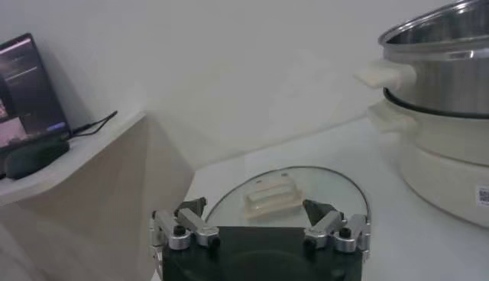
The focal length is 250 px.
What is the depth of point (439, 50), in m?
0.23
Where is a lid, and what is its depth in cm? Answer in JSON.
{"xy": [263, 202], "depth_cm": 40.5}
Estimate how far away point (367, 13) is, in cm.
52.9
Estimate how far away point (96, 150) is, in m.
0.46
